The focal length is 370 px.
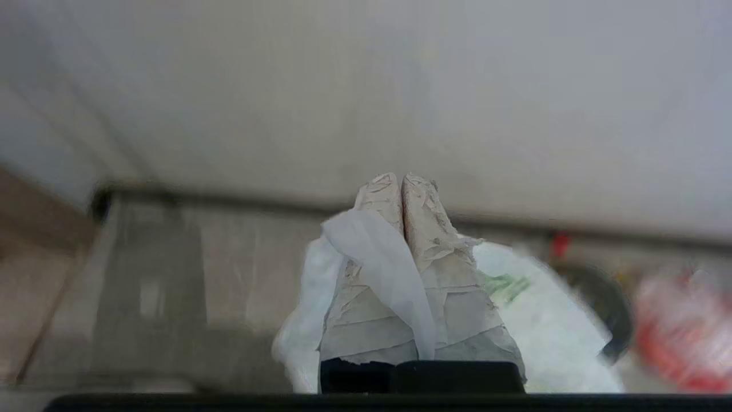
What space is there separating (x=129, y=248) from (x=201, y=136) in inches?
14.14

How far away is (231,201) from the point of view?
31.72 inches

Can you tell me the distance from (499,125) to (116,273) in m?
0.782

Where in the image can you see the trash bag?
[538,320]

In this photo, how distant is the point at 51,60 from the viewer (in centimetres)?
47.6

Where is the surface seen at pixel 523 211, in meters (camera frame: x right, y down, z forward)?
(0.297, 0.007, 0.704)

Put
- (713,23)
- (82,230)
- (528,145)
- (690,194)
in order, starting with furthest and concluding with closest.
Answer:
(82,230) → (690,194) → (528,145) → (713,23)

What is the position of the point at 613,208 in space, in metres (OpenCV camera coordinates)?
(0.446, 0.002, 0.663)

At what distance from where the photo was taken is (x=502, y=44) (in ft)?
1.255

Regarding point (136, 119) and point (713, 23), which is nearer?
point (713, 23)

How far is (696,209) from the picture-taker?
644 mm

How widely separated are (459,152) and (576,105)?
16.8 centimetres

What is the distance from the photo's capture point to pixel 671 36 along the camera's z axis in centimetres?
35.5

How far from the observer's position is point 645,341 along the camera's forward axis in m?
0.639

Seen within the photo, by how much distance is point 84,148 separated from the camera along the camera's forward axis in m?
0.672

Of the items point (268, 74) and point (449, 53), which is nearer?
point (449, 53)

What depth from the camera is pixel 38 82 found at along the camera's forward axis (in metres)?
0.517

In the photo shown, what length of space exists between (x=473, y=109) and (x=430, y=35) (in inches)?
4.95
